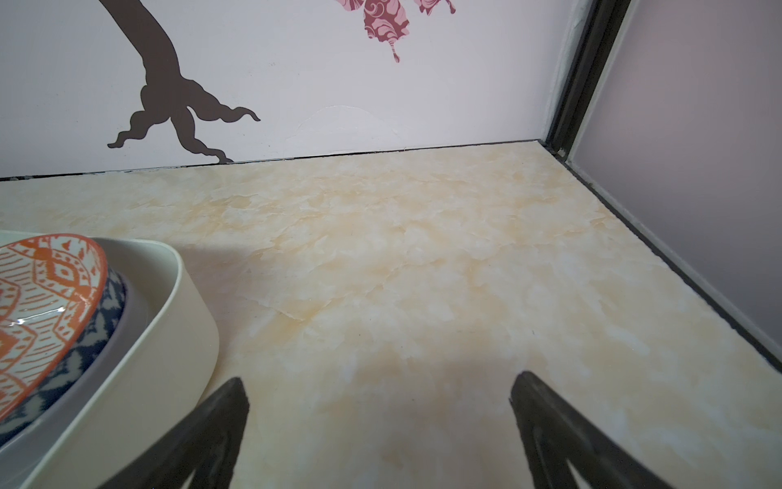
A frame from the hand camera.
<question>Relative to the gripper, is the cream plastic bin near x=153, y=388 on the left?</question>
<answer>Yes.</answer>
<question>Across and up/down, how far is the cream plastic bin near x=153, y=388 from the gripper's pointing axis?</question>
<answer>114 millimeters left and 41 millimeters down.</answer>
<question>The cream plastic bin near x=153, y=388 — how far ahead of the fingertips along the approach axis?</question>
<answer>Approximately 31 millimeters.</answer>
